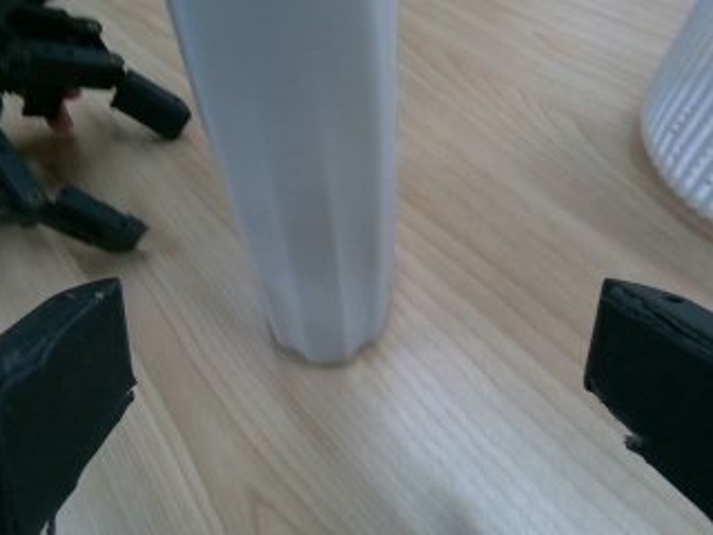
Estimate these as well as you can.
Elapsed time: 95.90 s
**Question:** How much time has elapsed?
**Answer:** The elapsed time is 95.90 s.

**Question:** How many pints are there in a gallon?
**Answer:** There are 8 pints in a gallon.

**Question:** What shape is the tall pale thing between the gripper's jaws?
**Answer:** It is a tall column with flat, fluted sides that gets narrower towards the bottom.

**Question:** How far away does the point at pixel (299, 168) sit from the point where this was shot? Round it. Tell me briefly.
**Answer:** Estimated at 12 cm.

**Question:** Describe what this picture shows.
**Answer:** A tall white object with fluted sides stands on a light wood-grain surface between two dark gripper jaws, with a ribbed white object at the right and black jointed mechanical parts at the upper left.

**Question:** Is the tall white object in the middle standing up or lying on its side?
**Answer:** It is standing upright.

